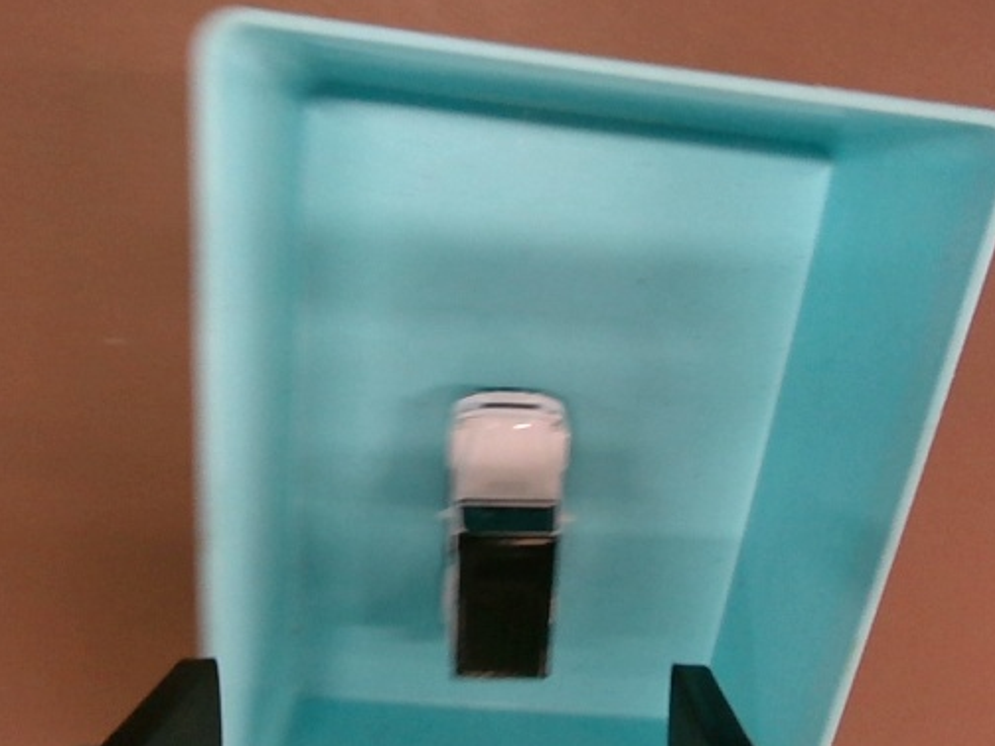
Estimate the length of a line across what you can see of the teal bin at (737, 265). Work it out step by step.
Actual size ≈ 23.9 cm
Opposite edges: (200, 435), (899, 530)
Size in the image = √((899 - 200)² + (530 - 435)²) = 705 px
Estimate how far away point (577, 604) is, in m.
0.385
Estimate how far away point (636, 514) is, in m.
0.370
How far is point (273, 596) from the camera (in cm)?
34.7
